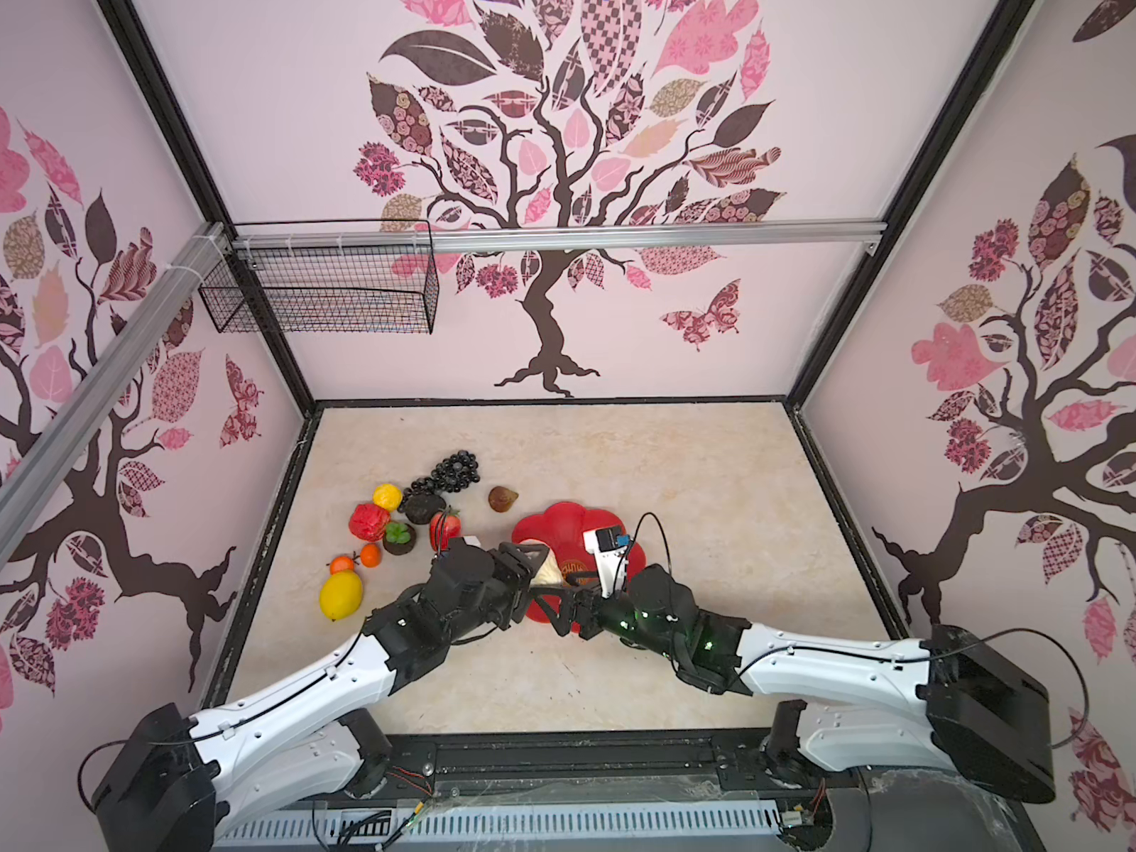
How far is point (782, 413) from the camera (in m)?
1.225
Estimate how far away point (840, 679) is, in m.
0.499
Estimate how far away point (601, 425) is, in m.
1.201
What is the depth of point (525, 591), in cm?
69.0
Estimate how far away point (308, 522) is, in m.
1.029
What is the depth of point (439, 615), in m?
0.590
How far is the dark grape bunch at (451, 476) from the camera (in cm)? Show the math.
True span ≈ 12.8 cm
Edge pixels: (424, 493), (478, 460)
Span in pixels = √((478 − 424)² + (493 − 460)²) = 63 px
Focal length ≈ 520 px
Depth = focal length × true span ÷ span in pixels = 520 × 12.8 ÷ 63 = 105.7 cm
